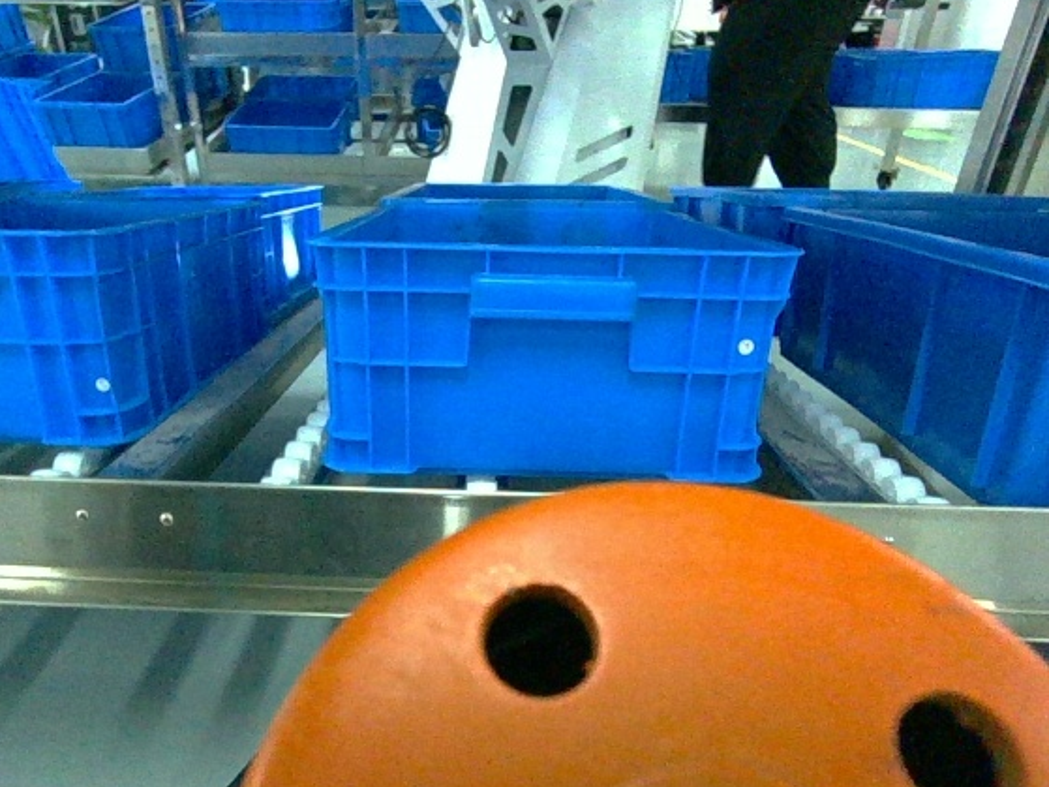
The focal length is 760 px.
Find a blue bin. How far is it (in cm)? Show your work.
Pixel: (513, 337)
Edge pixels: (327, 332), (767, 344)
Span in the image = sqrt((767 - 327)^2 + (344 - 332)^2) = 440 px
True span ≈ 29.3 cm
Distance from the camera = focal length * true span / span in the image = 760 * 29.3 / 440 = 50.6 cm
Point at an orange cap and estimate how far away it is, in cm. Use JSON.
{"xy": [650, 688], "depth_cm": 6.7}
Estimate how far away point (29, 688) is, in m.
0.860
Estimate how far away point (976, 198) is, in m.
0.853
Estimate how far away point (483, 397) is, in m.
0.516
